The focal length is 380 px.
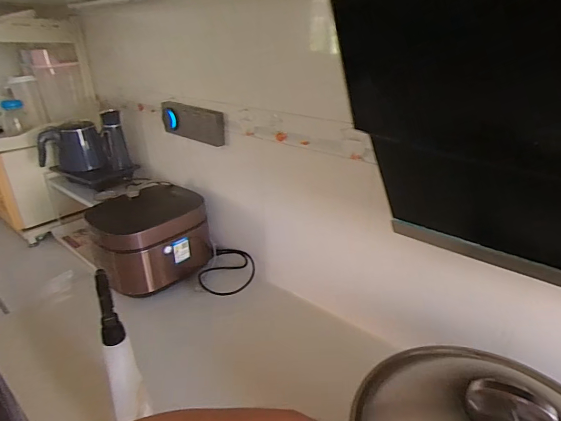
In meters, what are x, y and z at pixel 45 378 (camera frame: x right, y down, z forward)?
(-0.578, 0.412, 0.927)

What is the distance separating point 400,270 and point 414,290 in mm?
51

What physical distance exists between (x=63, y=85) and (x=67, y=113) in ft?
0.312

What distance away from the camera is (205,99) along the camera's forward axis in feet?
3.239

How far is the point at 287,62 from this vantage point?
80.0cm

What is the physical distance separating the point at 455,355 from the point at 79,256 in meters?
1.165

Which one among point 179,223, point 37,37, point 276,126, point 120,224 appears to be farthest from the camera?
point 37,37

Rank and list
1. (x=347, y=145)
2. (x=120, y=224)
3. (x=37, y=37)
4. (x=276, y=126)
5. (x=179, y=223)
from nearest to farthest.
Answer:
1. (x=347, y=145)
2. (x=276, y=126)
3. (x=120, y=224)
4. (x=179, y=223)
5. (x=37, y=37)

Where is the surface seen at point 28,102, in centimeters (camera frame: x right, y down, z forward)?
(-83.5, -35.8, 125.4)

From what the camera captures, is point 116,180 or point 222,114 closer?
point 222,114

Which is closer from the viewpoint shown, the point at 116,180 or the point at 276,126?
the point at 276,126

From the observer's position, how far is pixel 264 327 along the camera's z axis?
40.09 inches

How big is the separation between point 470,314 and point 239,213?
0.606m

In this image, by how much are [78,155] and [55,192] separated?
0.666ft

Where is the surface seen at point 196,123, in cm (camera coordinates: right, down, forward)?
(-22.5, -23.4, 101.9)

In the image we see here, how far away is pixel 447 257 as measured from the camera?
2.434 feet

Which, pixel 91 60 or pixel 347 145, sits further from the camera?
pixel 91 60

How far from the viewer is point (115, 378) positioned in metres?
0.544

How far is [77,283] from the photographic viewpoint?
1118 mm

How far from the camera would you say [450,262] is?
74.2 centimetres

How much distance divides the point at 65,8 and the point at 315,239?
105.6cm

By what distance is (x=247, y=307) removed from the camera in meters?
1.025

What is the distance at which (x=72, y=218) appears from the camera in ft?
4.576
